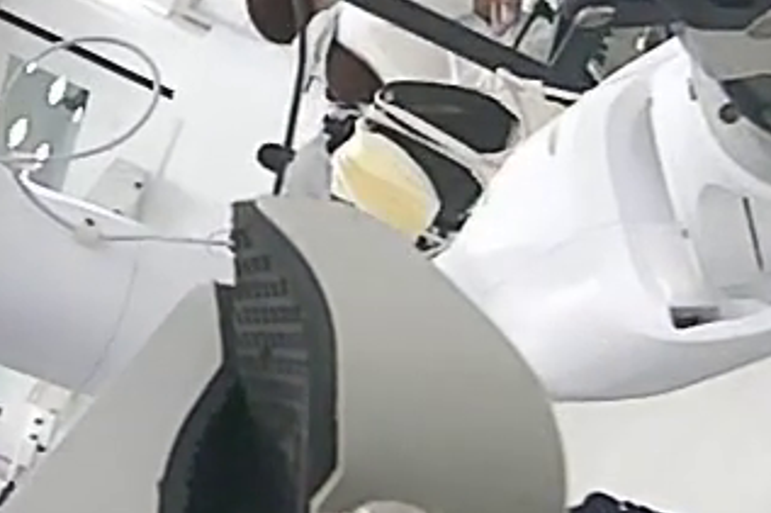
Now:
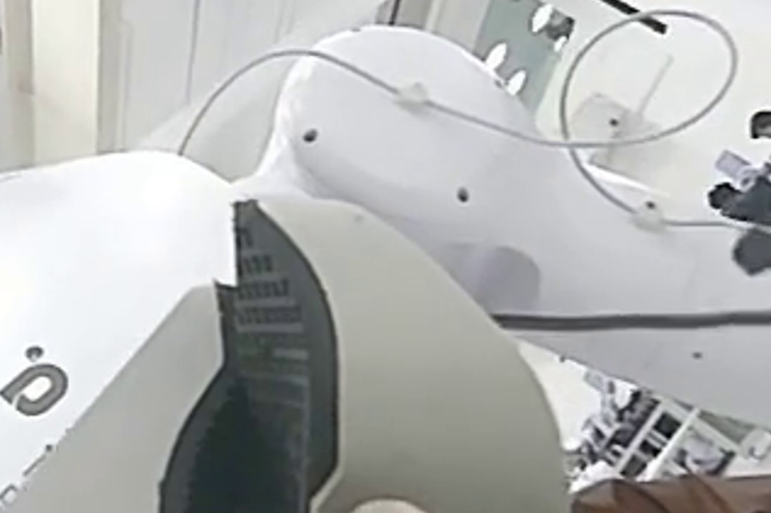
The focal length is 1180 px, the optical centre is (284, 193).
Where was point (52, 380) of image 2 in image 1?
out of view
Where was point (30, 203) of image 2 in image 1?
out of view
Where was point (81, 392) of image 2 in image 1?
out of view
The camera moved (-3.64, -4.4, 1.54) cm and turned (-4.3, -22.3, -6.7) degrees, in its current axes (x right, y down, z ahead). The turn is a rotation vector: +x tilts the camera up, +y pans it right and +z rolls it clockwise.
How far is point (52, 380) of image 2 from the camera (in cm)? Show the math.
In image 1: out of view, so can't triangulate
Depth ≈ 34.4 cm
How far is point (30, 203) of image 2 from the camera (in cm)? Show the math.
In image 1: out of view, so can't triangulate
Depth ≈ 41.3 cm
